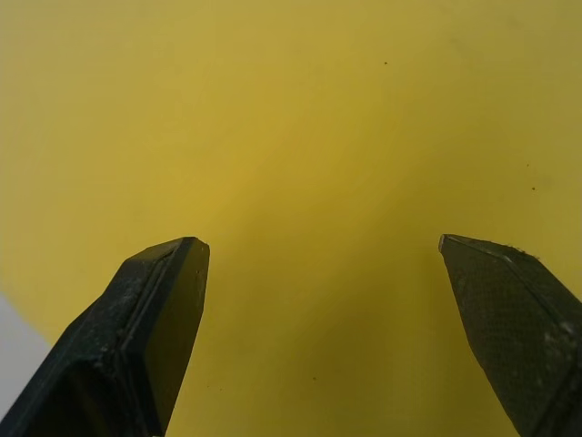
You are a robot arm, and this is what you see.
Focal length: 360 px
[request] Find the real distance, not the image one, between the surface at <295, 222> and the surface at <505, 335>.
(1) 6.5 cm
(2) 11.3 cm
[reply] (1)
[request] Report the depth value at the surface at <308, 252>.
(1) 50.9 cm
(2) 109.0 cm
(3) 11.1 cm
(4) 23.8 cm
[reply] (3)
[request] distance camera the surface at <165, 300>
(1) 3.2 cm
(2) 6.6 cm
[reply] (2)
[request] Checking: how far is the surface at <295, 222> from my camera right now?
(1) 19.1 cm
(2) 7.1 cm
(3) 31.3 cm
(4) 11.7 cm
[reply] (4)
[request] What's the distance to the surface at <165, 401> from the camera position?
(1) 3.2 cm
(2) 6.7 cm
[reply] (2)
